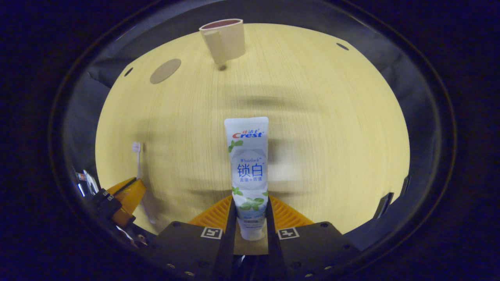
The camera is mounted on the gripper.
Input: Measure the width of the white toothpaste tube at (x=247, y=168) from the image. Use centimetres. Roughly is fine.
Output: Best guess: 3 cm.
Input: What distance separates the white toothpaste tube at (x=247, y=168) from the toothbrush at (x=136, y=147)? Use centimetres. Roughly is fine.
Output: It's about 19 cm.
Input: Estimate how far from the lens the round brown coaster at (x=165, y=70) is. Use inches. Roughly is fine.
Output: Around 7 in.
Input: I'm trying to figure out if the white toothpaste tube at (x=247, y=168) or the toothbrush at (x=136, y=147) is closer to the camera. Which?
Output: It's the white toothpaste tube.
